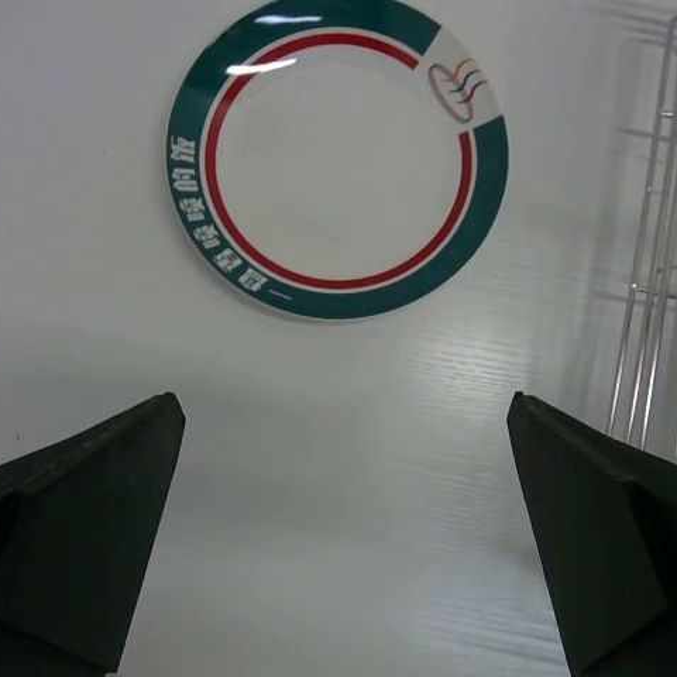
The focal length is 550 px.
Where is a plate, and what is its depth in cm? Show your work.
Position in the image: (339, 148)
Opposite edges: (167, 160), (508, 160)
Apparent size = 508 - 167 = 341 px
Real size ≈ 20.0 cm
Distance = focal length · real size / apparent size = 550 · 20.0 / 341 = 32.3 cm
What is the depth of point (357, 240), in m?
0.33
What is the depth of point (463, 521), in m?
0.33
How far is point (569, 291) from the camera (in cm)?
33.8
